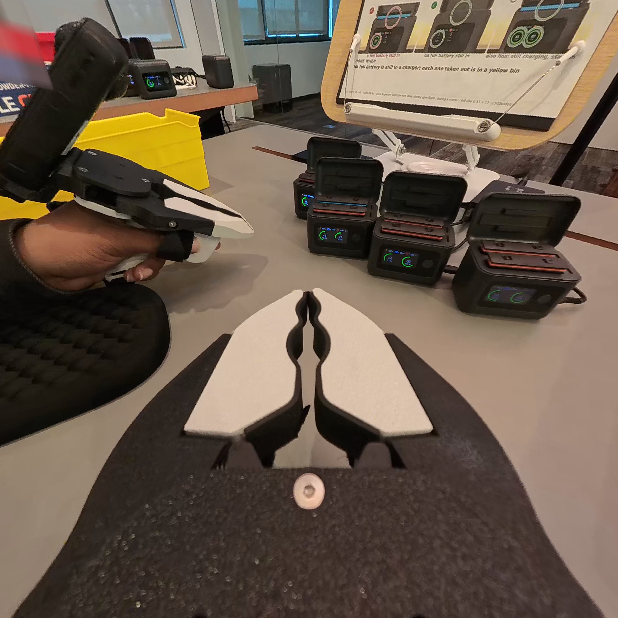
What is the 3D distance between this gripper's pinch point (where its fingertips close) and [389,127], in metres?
0.36

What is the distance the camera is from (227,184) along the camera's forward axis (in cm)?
46.9

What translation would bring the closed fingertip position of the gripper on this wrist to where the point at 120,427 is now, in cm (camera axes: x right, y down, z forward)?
(-13.1, 9.1, 3.5)

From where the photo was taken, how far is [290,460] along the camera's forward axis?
0.537 ft

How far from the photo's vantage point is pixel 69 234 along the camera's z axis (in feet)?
0.66

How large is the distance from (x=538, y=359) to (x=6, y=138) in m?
0.40

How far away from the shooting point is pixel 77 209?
205 millimetres

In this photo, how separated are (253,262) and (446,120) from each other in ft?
0.95

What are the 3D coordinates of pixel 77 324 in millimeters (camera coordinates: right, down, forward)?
(-196, 13, 219)

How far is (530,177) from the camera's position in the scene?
2.18 meters

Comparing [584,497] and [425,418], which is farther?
[584,497]

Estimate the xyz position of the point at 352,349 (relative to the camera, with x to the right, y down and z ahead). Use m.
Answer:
(0.015, 0.014, 0.089)

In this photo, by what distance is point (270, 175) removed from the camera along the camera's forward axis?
1.621 feet

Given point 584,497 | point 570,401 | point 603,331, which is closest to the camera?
point 584,497

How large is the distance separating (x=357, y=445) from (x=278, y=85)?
507.4 centimetres

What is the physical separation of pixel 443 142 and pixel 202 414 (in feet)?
11.95

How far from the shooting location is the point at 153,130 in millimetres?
352

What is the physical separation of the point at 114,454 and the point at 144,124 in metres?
0.54

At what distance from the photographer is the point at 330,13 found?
14.462ft

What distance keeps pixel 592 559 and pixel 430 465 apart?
0.16 metres

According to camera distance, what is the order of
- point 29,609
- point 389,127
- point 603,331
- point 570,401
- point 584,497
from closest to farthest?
point 29,609, point 584,497, point 570,401, point 603,331, point 389,127

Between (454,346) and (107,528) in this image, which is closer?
(107,528)

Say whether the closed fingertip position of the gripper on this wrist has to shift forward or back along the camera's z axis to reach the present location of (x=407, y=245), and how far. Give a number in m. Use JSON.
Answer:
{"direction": "forward", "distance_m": 0.101}

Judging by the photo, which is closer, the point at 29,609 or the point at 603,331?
the point at 29,609

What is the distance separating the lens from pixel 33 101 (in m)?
0.15

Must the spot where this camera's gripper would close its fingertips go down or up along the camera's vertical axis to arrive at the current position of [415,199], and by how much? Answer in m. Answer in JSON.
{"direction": "up", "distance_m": 0.105}

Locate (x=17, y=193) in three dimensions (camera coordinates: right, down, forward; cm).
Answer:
(-20.2, -8.0, 18.0)
